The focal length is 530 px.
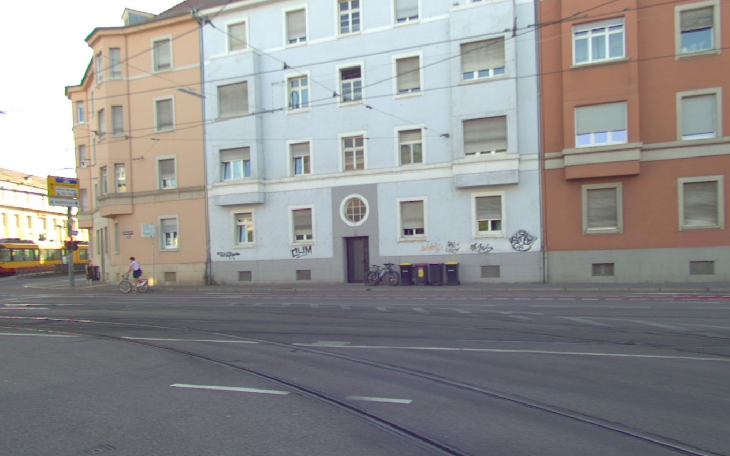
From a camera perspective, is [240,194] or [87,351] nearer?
[87,351]

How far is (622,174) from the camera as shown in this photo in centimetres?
2195

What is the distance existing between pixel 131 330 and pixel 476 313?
7956 millimetres

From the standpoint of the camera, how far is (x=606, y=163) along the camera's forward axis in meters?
22.1

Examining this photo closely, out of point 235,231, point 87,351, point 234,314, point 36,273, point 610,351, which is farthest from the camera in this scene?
point 36,273

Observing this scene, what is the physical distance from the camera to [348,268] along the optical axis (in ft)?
89.8

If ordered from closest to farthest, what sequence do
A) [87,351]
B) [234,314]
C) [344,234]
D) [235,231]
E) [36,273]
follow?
[87,351], [234,314], [344,234], [235,231], [36,273]

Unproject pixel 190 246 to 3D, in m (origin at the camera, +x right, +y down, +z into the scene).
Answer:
(-9.98, 1.04, 30.58)

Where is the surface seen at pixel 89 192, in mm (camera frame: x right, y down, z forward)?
(-21579, -2691, 42118)

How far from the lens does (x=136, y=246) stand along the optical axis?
3201 centimetres

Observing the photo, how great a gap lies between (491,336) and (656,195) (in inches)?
642

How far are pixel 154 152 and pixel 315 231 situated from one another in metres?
11.5

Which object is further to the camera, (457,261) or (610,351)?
(457,261)

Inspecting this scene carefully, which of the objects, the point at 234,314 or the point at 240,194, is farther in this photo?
the point at 240,194

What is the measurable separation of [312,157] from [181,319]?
1539 centimetres

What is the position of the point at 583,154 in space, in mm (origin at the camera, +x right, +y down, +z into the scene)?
(9083, -2954, 22444)

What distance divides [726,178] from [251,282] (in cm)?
2232

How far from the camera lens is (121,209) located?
32161 millimetres

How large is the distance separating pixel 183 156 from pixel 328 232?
33.3 ft

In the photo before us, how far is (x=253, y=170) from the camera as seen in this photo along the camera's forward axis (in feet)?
93.1

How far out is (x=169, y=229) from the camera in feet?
103

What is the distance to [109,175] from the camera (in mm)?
32297

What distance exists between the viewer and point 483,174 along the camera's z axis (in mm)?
23985
